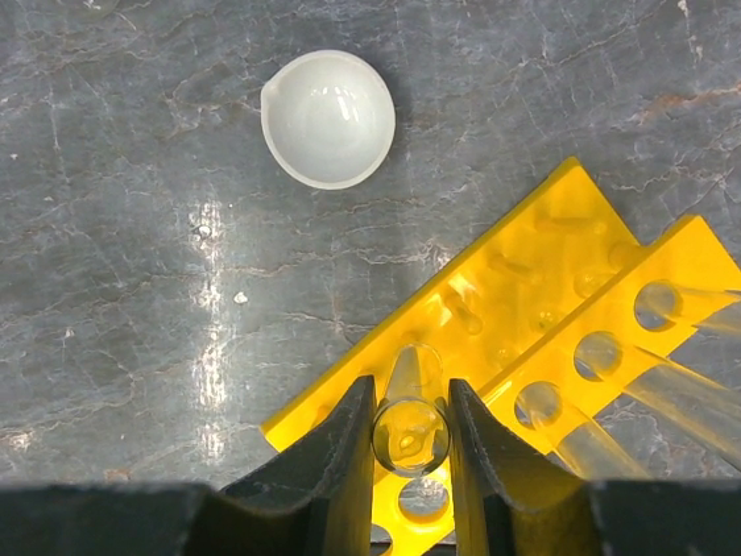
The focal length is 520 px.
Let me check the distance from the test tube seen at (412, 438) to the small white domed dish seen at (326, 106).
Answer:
Approx. 7.8 inches
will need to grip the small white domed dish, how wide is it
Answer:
Approx. 2.6 inches
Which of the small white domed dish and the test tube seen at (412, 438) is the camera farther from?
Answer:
The small white domed dish
